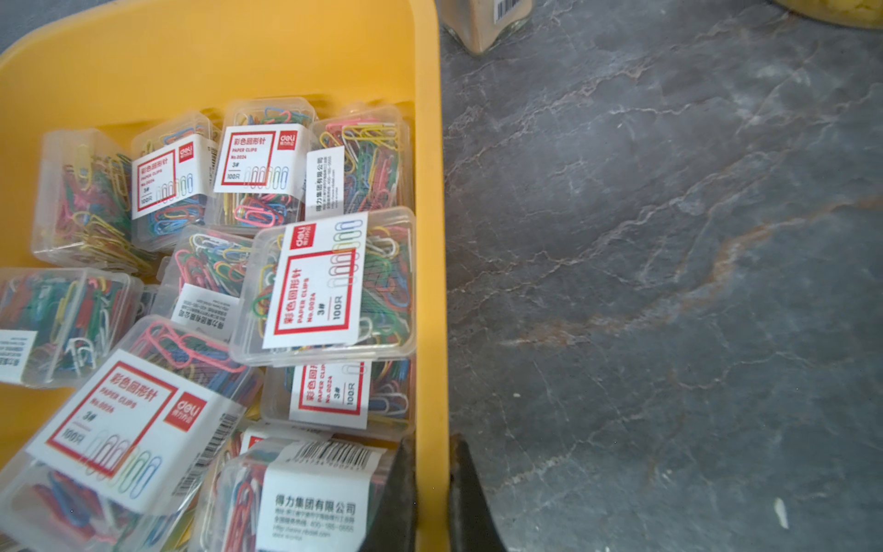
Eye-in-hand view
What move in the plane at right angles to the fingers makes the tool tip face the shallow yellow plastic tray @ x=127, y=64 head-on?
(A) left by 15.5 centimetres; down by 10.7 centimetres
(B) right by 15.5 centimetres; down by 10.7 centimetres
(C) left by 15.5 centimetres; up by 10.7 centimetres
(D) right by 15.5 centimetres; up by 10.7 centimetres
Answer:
C
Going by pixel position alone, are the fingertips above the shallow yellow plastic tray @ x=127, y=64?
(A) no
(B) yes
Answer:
A
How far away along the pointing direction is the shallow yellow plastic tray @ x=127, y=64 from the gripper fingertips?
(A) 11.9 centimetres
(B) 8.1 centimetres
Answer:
A
